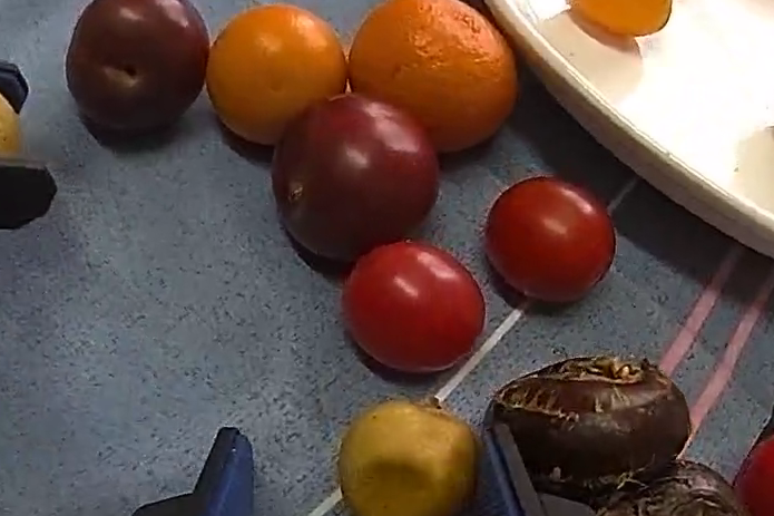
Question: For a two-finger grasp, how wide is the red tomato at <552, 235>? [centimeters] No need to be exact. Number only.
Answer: 3

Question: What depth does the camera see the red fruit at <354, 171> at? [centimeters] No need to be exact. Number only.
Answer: 15

